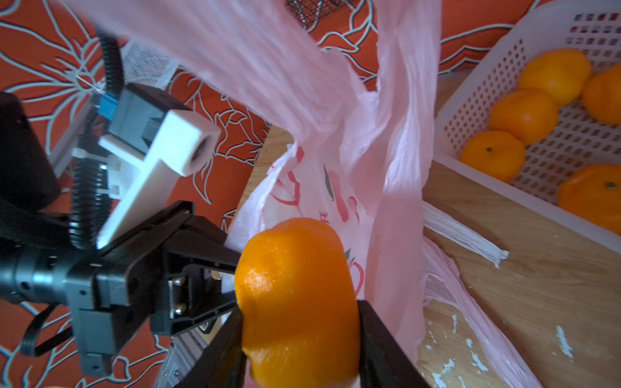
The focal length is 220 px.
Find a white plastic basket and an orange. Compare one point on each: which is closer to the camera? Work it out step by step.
White plastic basket: at (546, 166), depth ≈ 31.3 cm
Orange: at (294, 287), depth ≈ 7.9 cm
Depths: 7.9 < 31.3
Answer: orange
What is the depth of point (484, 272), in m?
0.311
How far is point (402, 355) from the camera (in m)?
0.065
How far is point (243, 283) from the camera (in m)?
0.083
